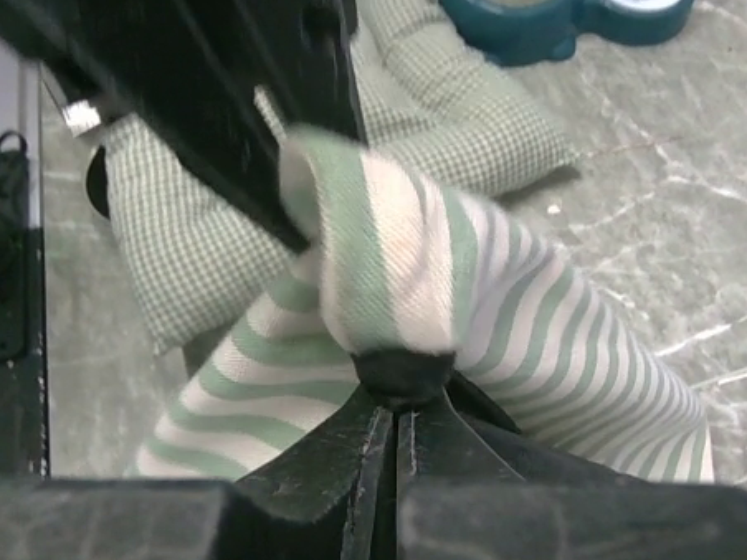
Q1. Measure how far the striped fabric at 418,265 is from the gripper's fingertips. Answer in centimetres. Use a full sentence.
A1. Measured from the fingertips, the striped fabric at 418,265 is 3.5cm away.

